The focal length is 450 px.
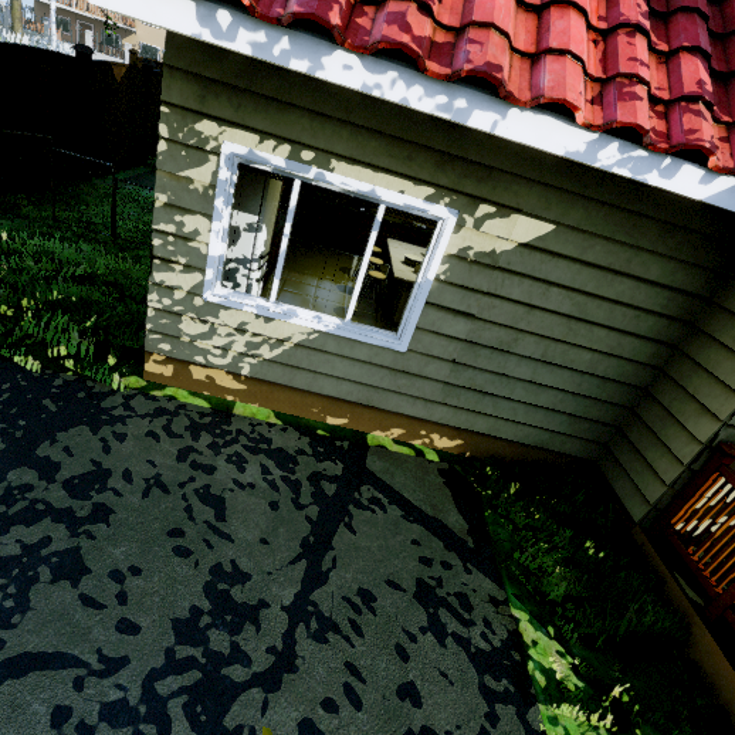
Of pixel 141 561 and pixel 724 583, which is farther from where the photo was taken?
pixel 724 583

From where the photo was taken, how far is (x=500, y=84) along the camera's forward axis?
9.55 ft

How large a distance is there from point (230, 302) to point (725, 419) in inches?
171

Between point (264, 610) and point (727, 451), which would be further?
point (727, 451)

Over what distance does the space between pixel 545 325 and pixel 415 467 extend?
1892 mm

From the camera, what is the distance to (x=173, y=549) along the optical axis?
3176 mm

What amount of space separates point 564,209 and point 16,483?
477 centimetres

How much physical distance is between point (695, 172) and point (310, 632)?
412 cm

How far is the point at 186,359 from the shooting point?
177 inches

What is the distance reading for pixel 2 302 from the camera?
482 cm

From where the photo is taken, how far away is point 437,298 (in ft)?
13.9

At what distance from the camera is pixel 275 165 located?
363 cm

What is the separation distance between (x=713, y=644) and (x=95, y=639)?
429 cm

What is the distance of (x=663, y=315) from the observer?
436cm

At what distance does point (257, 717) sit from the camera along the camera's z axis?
253cm

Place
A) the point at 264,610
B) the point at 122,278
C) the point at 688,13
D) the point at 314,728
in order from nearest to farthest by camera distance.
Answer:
the point at 314,728 < the point at 264,610 < the point at 688,13 < the point at 122,278

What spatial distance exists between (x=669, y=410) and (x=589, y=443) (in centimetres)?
90

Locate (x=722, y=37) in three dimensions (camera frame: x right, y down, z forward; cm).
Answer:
(277, -258, 364)

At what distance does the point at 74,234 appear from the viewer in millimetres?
7078

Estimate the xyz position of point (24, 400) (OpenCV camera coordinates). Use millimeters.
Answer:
(-3026, 292, 3869)

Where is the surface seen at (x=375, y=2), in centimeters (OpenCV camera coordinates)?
(4, -241, 295)

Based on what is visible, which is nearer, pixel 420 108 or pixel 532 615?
pixel 420 108

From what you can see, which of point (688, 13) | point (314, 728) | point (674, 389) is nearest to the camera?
point (314, 728)
